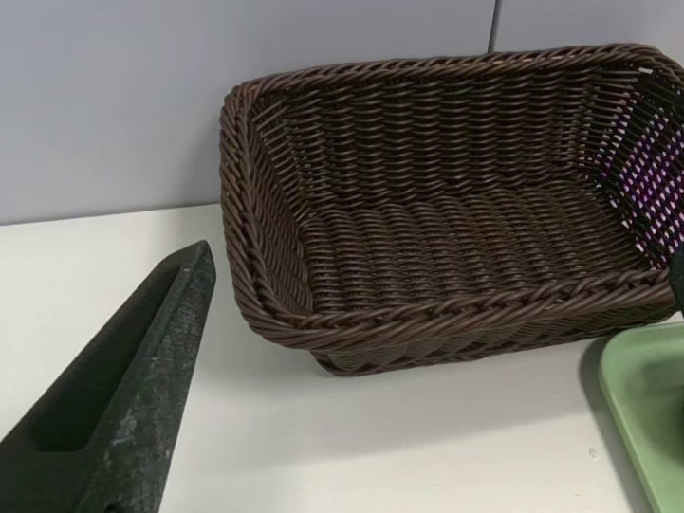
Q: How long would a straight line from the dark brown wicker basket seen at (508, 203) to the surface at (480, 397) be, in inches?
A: around 6.2 inches
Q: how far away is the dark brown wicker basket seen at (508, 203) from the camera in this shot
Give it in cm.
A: around 44.3 centimetres
